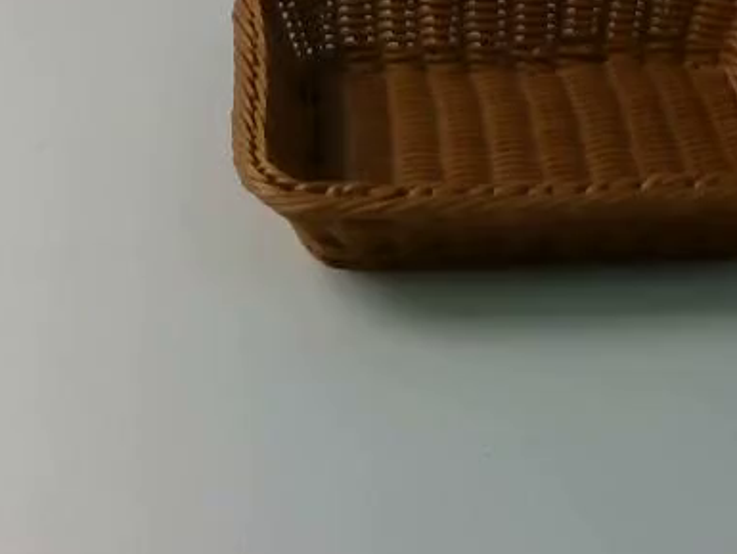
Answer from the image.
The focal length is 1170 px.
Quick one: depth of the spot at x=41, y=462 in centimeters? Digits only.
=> 48.3
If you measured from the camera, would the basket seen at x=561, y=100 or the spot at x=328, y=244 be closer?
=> spot at x=328, y=244
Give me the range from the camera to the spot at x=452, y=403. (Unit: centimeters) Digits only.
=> 50.4
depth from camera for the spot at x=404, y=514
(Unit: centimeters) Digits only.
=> 46.5
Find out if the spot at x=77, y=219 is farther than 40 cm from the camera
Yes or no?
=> yes
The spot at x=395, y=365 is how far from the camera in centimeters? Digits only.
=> 51.9
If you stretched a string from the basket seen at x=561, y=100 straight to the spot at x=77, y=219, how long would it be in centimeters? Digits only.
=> 26.4
